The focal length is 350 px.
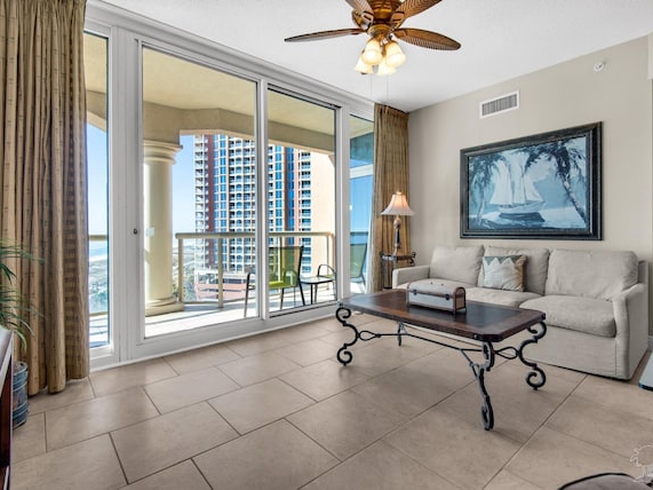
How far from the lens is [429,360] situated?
2838 mm

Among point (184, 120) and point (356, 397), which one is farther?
point (184, 120)

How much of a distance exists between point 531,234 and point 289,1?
3.18m

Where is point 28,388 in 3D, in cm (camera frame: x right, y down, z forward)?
(-189, 91, 230)

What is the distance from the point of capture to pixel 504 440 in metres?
1.75

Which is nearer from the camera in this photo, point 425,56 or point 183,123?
point 425,56

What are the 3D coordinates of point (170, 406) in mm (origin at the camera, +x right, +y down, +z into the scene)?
(-939, 982, 2168)

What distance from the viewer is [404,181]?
4924 mm

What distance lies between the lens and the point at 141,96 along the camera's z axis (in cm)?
294

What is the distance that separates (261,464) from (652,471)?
1418 mm

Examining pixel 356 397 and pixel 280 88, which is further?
pixel 280 88

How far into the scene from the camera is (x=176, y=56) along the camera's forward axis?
3183 millimetres

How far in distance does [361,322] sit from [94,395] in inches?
101

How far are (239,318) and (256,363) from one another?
92 centimetres

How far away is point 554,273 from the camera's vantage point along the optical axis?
3266mm

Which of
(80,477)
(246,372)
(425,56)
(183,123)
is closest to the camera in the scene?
(80,477)

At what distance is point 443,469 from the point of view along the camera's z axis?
1.54 m

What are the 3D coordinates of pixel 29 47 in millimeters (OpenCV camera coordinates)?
(-1898, -1262, 2317)

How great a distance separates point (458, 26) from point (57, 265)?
3450 mm

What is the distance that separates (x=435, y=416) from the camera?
78.2 inches

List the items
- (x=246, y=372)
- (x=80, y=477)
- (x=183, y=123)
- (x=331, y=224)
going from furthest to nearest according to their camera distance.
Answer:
(x=331, y=224), (x=183, y=123), (x=246, y=372), (x=80, y=477)

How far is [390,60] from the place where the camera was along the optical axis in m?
2.36

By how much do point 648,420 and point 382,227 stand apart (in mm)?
3194
